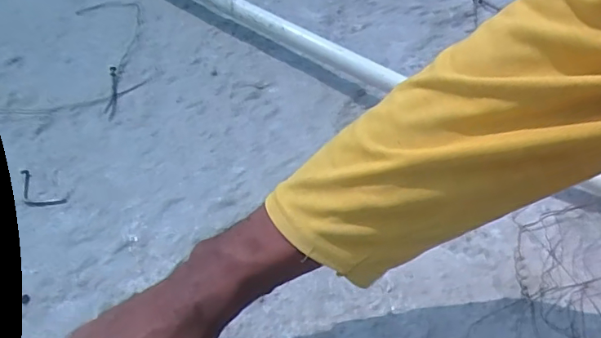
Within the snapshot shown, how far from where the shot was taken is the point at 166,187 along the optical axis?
51.7 cm

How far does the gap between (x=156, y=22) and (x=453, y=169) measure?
542mm

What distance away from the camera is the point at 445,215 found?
29.2 centimetres

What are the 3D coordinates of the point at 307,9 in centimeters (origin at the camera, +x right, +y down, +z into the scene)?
(1.0, -22.6, 72.5)

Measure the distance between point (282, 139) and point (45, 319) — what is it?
0.287 metres

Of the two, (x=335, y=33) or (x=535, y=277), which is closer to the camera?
(x=535, y=277)

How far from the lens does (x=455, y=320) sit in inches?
17.80

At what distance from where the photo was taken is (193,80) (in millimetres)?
625

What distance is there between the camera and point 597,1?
0.229 metres

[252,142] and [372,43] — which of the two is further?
[372,43]

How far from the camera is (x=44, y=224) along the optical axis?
486mm

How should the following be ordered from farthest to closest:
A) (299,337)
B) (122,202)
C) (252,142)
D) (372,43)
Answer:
(372,43), (252,142), (122,202), (299,337)

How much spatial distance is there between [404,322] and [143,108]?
1.195 ft

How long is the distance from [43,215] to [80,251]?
0.058 metres

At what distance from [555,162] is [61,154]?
0.469 m

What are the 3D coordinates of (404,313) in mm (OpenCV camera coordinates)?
(92, 128, 453)

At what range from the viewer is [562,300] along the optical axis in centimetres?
46.0

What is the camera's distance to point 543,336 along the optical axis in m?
0.437

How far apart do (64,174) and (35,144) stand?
0.184 ft

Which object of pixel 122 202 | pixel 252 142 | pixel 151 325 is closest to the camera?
pixel 151 325

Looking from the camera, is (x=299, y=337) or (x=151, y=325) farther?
(x=299, y=337)

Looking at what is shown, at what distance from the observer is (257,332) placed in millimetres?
437

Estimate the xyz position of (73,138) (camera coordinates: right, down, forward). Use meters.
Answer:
(-0.245, -0.033, 0.551)
